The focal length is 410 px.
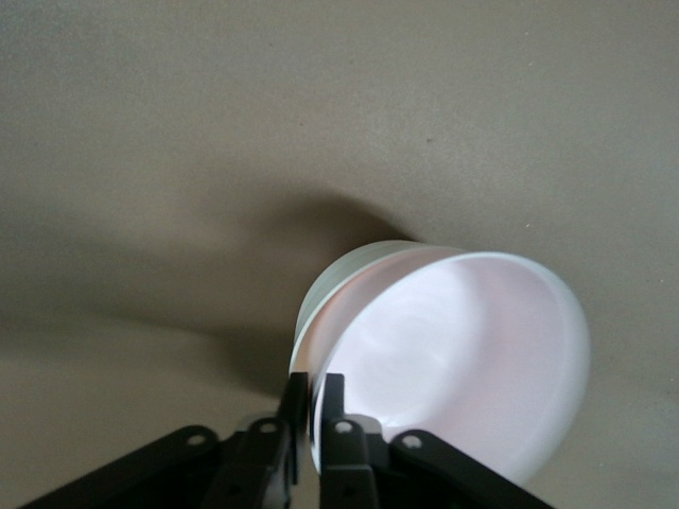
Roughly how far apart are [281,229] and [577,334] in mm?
145

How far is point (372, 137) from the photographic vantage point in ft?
0.633

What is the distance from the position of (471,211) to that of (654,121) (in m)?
0.120

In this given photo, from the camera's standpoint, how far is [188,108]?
0.553 ft

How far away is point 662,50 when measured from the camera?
8.56 inches

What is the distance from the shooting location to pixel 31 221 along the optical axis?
16.7 cm

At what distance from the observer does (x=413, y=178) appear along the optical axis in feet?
0.673

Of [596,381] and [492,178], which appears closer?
[492,178]

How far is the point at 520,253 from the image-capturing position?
0.775 feet

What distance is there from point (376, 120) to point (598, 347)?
0.222 m

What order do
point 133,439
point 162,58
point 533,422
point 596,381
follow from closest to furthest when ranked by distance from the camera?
point 162,58, point 533,422, point 133,439, point 596,381

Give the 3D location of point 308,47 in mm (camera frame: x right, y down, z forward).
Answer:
(-15, -90, 173)

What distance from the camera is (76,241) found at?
0.174 meters

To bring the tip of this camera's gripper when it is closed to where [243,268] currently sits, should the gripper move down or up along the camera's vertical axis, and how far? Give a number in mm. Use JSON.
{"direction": "up", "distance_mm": 58}

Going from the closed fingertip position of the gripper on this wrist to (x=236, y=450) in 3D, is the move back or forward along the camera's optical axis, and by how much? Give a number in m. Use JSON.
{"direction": "back", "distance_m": 0.048}

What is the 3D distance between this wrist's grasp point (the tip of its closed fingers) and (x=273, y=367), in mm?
61

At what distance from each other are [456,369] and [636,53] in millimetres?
190

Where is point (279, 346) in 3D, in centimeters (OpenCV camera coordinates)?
(-3.3, 4.6, 21.6)

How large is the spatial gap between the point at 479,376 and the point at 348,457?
0.321ft

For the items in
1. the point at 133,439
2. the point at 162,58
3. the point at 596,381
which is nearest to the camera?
the point at 162,58

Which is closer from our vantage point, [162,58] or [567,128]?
[162,58]

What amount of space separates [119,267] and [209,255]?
39 millimetres

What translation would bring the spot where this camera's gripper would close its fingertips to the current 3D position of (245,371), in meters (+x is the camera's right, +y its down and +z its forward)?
(-0.041, -0.003, 0.052)

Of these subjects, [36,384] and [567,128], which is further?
[567,128]

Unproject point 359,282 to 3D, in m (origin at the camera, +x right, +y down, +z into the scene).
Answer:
(0.007, 0.009, 0.165)

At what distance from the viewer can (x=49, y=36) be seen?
0.489 feet

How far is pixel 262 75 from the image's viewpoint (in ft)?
0.564
